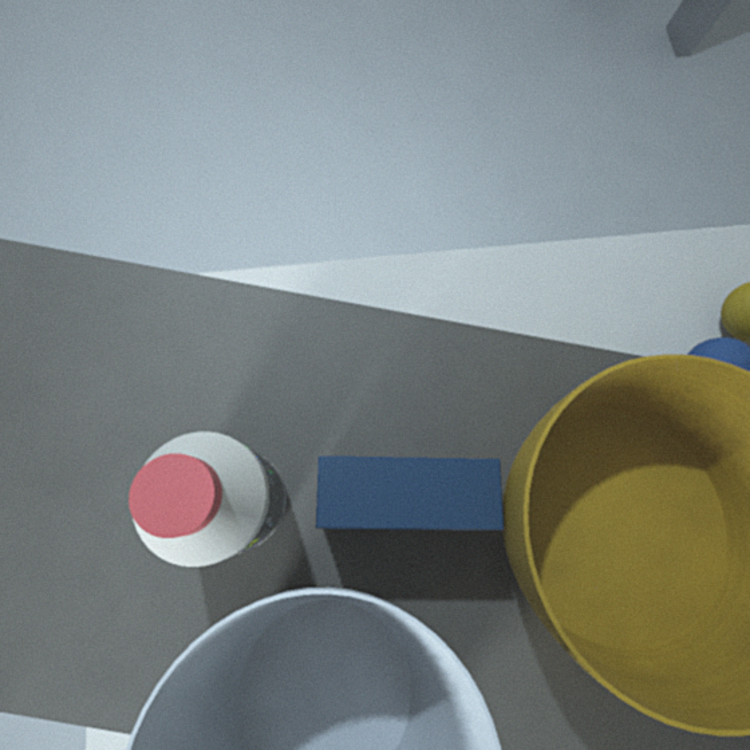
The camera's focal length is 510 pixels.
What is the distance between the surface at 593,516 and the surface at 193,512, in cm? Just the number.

22.8

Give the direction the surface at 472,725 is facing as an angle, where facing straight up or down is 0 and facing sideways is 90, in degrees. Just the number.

82

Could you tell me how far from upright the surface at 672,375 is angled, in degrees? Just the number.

6

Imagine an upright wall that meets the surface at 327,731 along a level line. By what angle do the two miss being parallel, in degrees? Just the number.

90

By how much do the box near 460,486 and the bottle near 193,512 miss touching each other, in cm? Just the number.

2.1

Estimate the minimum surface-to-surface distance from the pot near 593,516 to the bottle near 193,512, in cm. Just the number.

11.2

